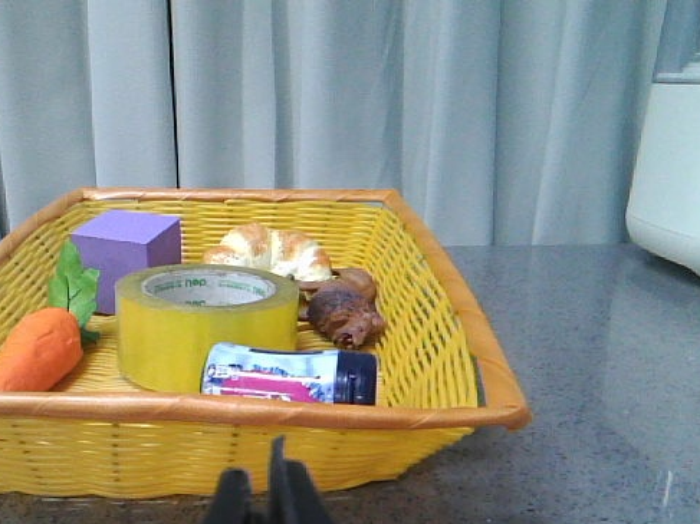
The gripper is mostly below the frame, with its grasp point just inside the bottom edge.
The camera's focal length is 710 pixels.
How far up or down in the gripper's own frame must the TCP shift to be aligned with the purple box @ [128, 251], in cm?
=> The gripper's vertical error to the purple box @ [128, 251], expressed in its own frame, is 5.1 centimeters down.
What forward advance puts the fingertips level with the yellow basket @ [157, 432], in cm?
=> 13.6 centimeters along the approach axis.
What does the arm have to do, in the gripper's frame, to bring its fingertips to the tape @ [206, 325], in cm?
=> In the gripper's own frame, the offset from the fingertips to the tape @ [206, 325] is 2.9 centimeters left, 6.0 centimeters down and 25.7 centimeters forward.
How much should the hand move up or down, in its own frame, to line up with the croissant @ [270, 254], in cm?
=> The gripper's vertical error to the croissant @ [270, 254], expressed in its own frame, is 6.0 centimeters down.
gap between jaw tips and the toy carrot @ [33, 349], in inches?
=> About 11.7 inches straight-line.
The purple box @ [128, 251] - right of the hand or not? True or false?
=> False.
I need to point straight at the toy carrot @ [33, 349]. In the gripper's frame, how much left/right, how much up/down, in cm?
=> The alignment correction needed for the toy carrot @ [33, 349] in gripper coordinates is 12.4 centimeters left and 7.6 centimeters down.
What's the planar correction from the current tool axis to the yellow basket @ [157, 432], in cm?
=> You'd move 3.9 centimeters left and 5.9 centimeters down.
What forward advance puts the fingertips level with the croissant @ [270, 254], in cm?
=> 40.2 centimeters from the fingertips.
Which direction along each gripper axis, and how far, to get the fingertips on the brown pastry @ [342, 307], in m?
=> It's 0.053 meters right, 0.077 meters down and 0.333 meters forward.
